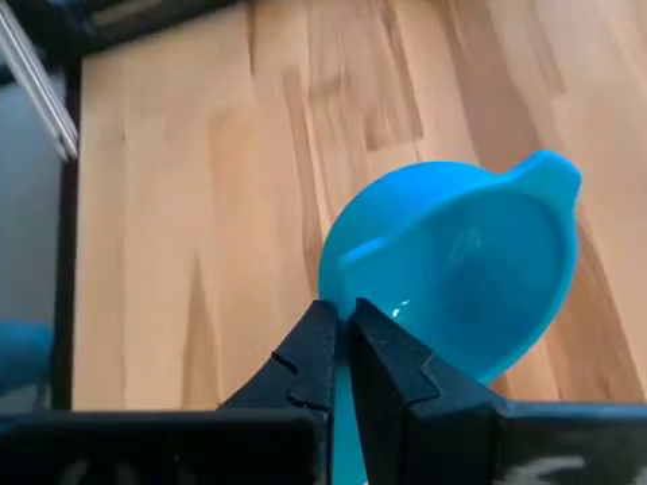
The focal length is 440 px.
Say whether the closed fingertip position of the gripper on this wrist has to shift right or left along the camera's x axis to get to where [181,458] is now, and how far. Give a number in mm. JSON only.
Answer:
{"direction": "left", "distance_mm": 16}

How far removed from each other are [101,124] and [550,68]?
15.59 inches

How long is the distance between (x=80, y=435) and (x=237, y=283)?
31.2 cm

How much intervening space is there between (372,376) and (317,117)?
1.023ft

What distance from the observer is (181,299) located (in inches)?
13.76

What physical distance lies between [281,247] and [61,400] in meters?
0.228

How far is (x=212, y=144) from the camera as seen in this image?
38.0cm

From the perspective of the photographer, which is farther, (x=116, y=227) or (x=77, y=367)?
(x=116, y=227)

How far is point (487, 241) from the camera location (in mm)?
127

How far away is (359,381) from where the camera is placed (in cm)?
8.5

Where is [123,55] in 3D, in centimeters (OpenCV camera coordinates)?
(-20.6, -19.2, 43.7)

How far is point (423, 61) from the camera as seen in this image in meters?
0.349

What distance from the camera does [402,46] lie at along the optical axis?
35.8 cm

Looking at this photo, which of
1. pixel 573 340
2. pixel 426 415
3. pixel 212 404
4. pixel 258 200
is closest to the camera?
pixel 426 415

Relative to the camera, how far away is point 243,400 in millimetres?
59

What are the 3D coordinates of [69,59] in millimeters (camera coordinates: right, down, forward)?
(-267, -192, 442)

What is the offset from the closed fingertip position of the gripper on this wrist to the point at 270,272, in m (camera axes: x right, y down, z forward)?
(-0.046, 0.004, 0.227)

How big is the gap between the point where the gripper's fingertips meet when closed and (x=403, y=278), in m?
0.030

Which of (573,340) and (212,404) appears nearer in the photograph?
(573,340)

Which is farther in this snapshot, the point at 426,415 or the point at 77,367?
the point at 77,367

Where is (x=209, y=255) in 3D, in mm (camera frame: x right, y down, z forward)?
(-93, 10, 353)

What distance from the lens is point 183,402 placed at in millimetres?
327

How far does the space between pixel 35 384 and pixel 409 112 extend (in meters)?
0.386

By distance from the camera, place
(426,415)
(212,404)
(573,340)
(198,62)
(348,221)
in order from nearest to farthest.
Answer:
(426,415) → (348,221) → (573,340) → (212,404) → (198,62)

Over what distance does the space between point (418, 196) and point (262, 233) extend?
0.819ft

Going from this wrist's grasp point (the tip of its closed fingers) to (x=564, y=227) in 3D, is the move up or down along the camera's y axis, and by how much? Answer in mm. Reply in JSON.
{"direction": "up", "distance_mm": 23}

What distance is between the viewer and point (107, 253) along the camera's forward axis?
37.9cm
